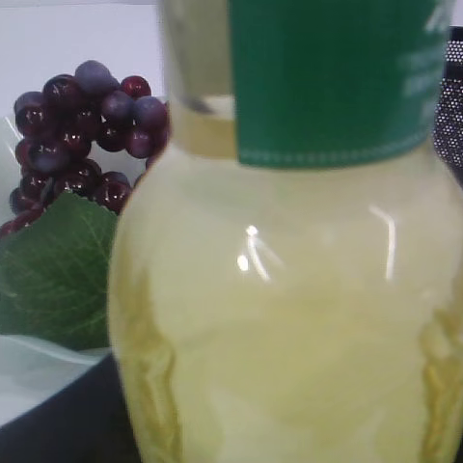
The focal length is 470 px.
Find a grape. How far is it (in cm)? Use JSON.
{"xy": [149, 110], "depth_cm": 25.4}
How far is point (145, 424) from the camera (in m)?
0.09
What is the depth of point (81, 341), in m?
0.20
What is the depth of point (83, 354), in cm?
20.6
